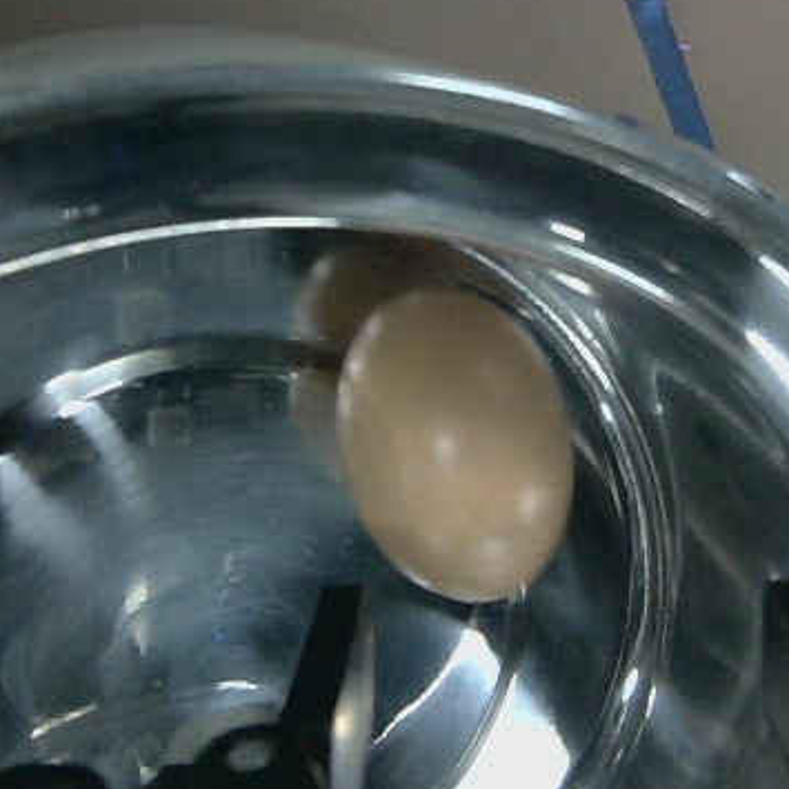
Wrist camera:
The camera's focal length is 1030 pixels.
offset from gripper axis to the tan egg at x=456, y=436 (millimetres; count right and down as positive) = -17, -27
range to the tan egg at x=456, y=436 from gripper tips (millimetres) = 39
